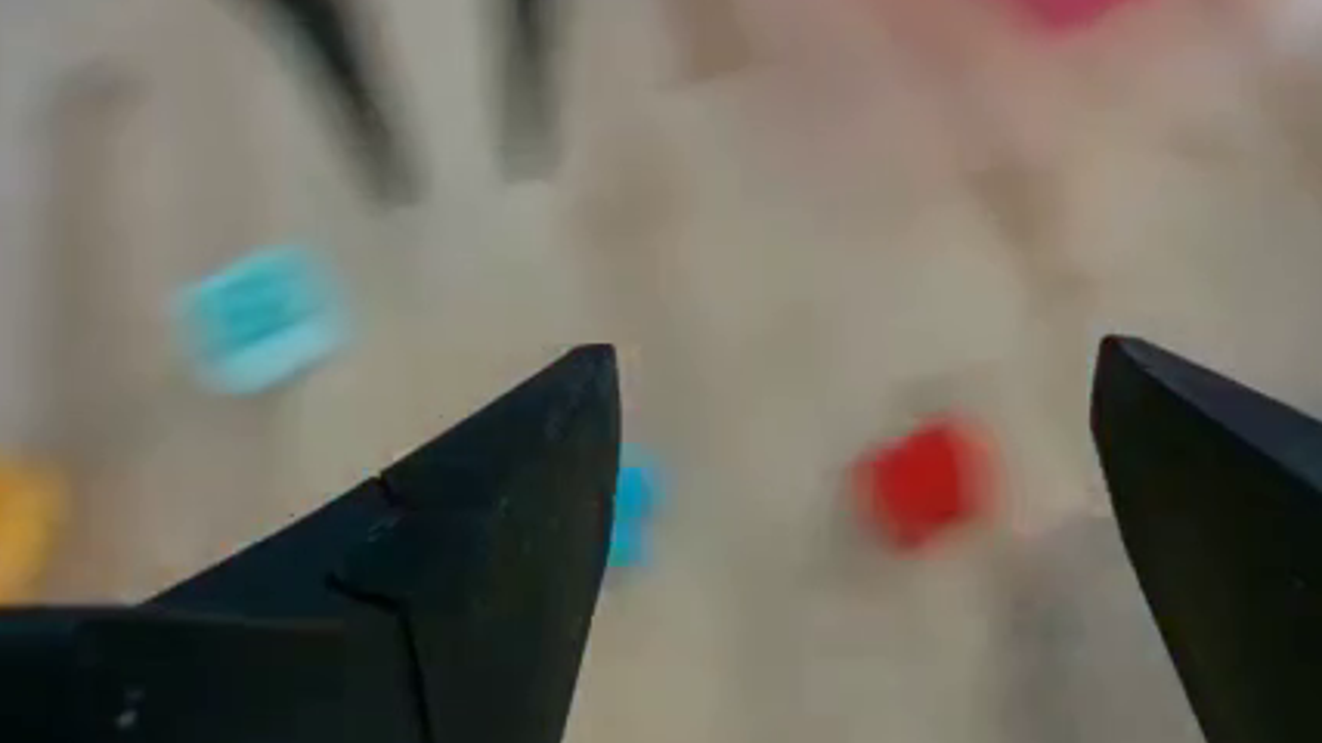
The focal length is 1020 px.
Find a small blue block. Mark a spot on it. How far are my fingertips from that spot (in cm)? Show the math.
Where the fingertips would meet: pixel (881, 403), depth: about 10.9 cm
Small blue block: pixel (255, 311), depth: about 30.2 cm
Ahead = object depth - fingertip depth = 30.2 - 10.9 = 19.3 cm
Right of the fingertips: about -16.9 cm
Down from the fingertips: about 0.6 cm
Total distance = sqrt(ahead^2 + right^2 + down^2) = sqrt(19.3^2 + (-16.9)^2 + 0.6^2) = 25.7 cm
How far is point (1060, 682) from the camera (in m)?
0.265
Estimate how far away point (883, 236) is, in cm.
33.0
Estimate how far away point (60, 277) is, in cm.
33.5
